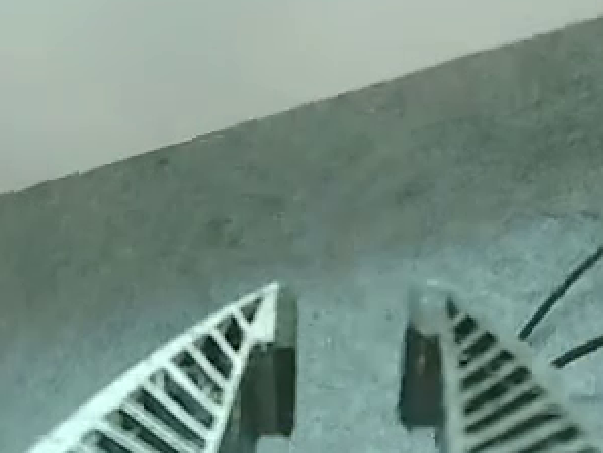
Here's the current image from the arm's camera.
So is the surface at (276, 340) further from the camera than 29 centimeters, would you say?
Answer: no
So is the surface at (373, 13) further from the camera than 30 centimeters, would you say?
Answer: yes
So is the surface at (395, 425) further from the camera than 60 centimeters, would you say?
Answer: no
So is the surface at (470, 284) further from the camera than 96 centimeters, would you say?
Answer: no
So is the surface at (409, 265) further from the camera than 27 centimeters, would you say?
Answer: yes
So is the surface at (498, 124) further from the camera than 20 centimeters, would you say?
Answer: yes
